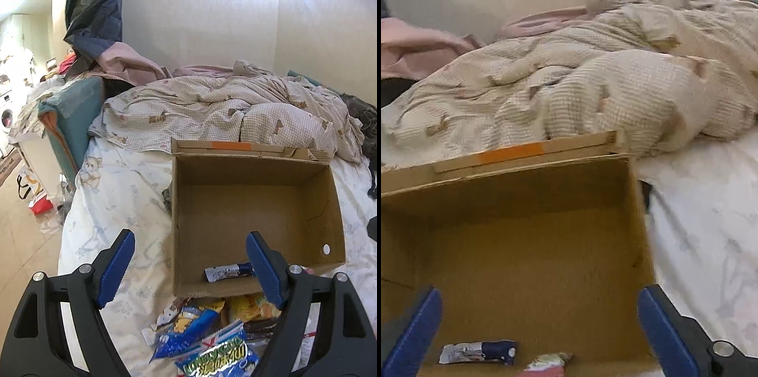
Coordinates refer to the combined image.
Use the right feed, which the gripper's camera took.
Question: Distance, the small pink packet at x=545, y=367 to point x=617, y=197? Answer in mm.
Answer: About 197 millimeters, straight-line.

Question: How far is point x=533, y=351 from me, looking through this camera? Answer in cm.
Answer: Close to 28.3 centimeters.

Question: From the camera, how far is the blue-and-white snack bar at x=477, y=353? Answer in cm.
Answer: Estimated at 27.8 centimeters.

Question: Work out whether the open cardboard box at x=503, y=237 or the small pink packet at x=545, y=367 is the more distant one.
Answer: That would be the open cardboard box.

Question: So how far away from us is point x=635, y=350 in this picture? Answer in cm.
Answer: Close to 27.3 centimeters.

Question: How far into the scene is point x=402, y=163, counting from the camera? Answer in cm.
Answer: Maybe 61.3 centimeters.

